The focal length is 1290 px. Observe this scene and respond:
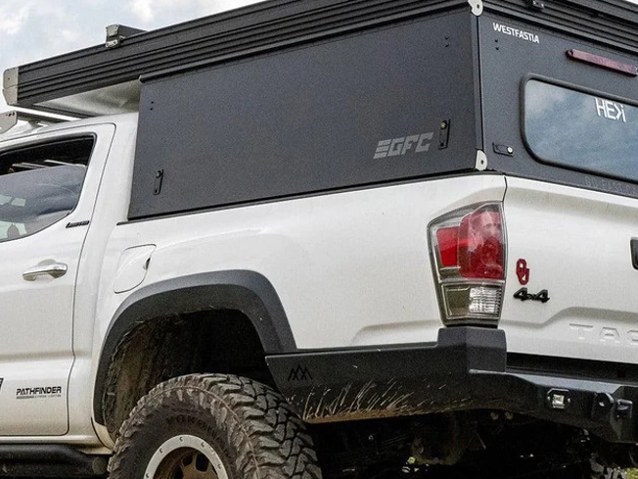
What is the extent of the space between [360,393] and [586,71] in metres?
1.61

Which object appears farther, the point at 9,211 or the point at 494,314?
the point at 9,211

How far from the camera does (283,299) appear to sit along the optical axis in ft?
15.2

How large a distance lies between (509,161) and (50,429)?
90.8 inches

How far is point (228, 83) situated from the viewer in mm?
5265

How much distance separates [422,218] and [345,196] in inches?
15.0

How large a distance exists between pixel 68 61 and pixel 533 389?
9.81 feet

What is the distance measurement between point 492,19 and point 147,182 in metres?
1.62

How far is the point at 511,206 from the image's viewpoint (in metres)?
4.34

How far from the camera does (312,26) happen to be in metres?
5.01

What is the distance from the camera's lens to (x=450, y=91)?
4527 mm

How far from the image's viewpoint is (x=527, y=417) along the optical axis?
4735 mm

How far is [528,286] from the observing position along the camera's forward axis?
434 cm

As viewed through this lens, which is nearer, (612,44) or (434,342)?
(434,342)

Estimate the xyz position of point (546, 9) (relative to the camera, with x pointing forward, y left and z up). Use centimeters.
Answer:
(495, -86, 87)

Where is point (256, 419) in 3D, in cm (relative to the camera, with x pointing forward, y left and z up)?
(464, 22, -65)

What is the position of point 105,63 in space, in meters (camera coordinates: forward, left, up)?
(5.88, 0.98, 0.81)

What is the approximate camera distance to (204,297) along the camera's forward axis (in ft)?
16.0

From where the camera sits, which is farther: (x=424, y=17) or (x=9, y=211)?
(x=9, y=211)

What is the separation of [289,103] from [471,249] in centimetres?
114

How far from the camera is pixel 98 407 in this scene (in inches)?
206
